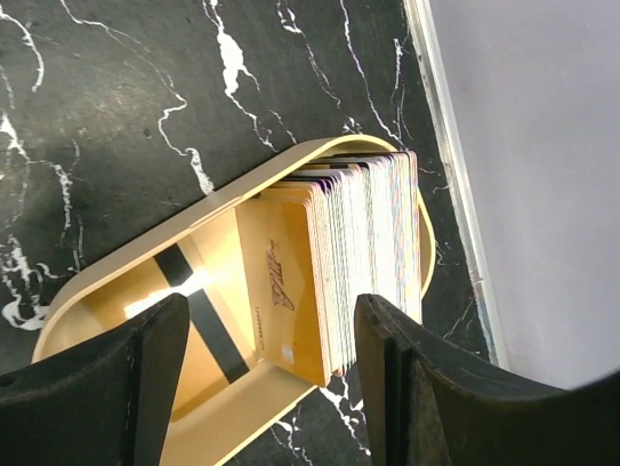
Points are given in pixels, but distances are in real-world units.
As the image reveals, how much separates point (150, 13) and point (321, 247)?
128 mm

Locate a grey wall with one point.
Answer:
(569,144)

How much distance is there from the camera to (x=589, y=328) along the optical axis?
31.6 centimetres

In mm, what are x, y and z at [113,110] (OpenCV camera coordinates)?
(-86, -54, 196)

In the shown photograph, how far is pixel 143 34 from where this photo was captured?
7.78 inches

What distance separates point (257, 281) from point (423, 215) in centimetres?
8.9

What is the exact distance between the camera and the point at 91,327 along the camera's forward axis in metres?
0.198

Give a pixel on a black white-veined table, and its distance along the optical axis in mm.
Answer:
[67,110], 188 mm

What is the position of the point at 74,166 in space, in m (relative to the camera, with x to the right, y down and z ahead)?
(-0.102, -0.029, 0.191)

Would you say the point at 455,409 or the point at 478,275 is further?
the point at 478,275

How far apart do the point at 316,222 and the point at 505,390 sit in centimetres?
12.3

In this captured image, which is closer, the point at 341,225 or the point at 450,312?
the point at 341,225

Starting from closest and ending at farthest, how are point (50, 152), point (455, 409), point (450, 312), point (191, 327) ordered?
point (455, 409), point (50, 152), point (191, 327), point (450, 312)

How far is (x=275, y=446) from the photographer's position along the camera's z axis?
0.262 m

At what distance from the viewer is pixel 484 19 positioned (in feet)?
0.899

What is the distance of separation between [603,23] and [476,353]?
0.221 m

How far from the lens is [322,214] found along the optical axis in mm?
185

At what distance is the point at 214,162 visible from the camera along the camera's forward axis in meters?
0.220

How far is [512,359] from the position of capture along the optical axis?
35.6 centimetres
